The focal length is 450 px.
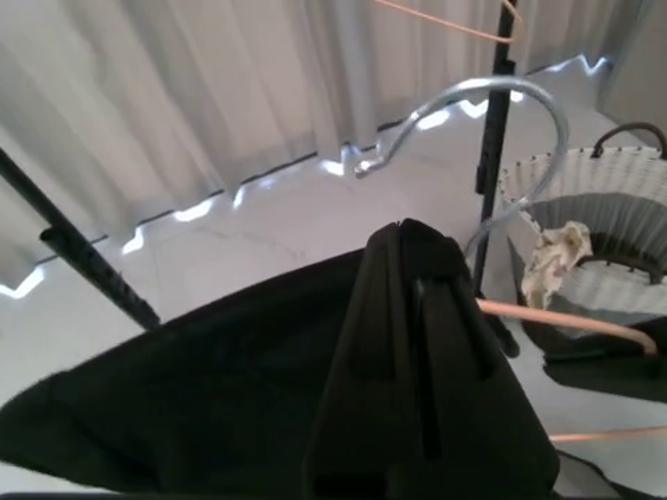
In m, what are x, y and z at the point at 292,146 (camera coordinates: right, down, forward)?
(-0.137, -0.354, 1.567)

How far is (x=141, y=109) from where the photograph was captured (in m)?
1.21

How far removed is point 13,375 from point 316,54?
125.3 cm

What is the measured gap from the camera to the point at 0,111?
1.07 m

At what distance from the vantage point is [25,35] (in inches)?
38.47

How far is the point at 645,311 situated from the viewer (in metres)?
0.84

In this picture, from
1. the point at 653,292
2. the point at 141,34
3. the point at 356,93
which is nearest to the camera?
the point at 653,292

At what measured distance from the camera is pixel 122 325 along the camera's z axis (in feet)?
4.64

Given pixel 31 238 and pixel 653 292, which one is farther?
pixel 31 238

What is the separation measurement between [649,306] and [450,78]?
94.3 cm

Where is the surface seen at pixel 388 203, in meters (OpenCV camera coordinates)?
(0.191, -0.160, 1.553)

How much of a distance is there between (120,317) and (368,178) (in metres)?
0.92

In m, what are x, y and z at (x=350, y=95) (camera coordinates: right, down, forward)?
(0.057, -0.481, 1.408)

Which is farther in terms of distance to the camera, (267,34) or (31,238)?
(31,238)

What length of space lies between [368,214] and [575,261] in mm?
826

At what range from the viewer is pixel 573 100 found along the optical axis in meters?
1.72

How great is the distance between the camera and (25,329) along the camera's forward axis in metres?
1.44

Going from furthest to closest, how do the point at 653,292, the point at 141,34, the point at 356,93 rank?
the point at 356,93 → the point at 141,34 → the point at 653,292

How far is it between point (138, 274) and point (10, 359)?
0.42 m

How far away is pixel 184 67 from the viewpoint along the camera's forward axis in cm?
116.2

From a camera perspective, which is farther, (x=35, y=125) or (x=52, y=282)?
(x=52, y=282)

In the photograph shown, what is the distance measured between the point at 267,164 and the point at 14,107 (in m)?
0.72

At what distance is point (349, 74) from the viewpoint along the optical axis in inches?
52.14
